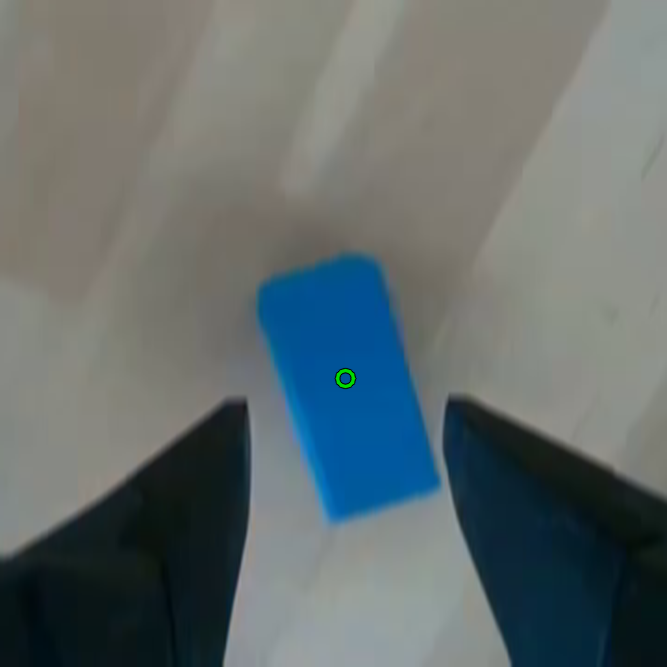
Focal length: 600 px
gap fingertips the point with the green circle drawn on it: 3.8 cm.
